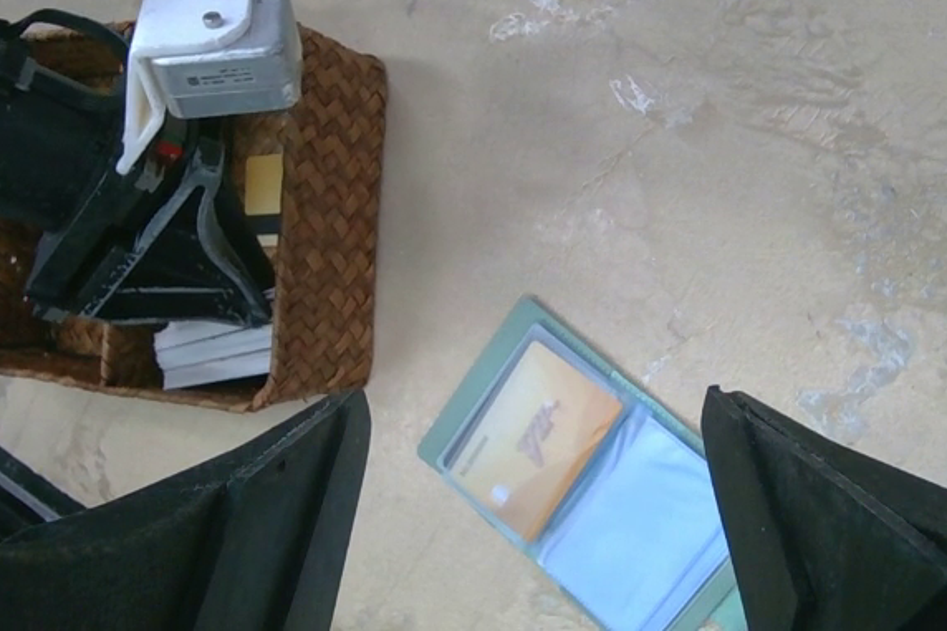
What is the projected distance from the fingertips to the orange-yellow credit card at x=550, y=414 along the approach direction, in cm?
12.0 centimetres
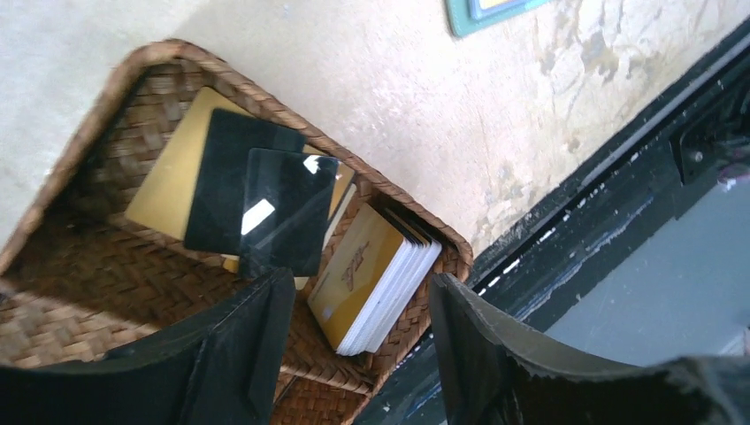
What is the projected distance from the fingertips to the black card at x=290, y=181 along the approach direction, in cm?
9.3 centimetres
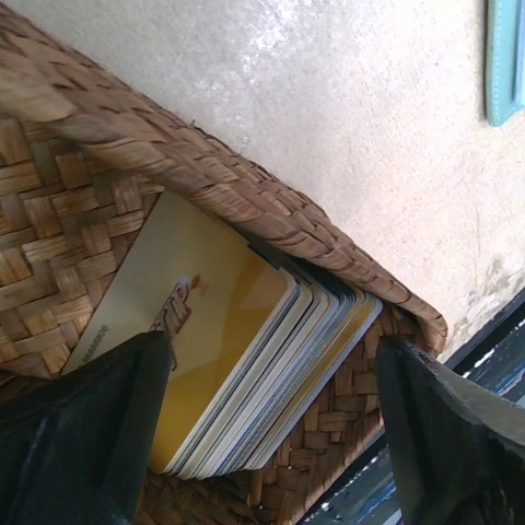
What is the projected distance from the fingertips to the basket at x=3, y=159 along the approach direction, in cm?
2.8 centimetres
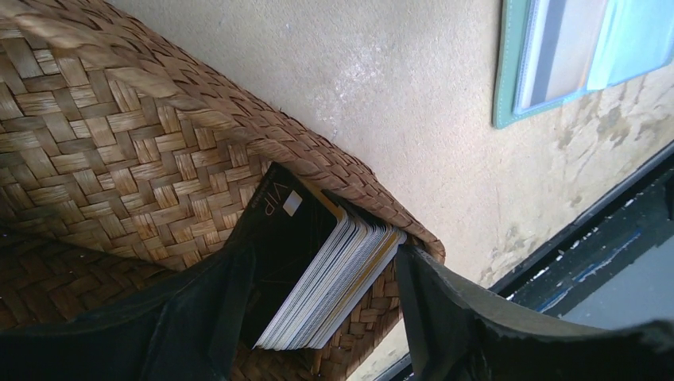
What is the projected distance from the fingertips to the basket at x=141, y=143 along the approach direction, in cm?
3.9 centimetres
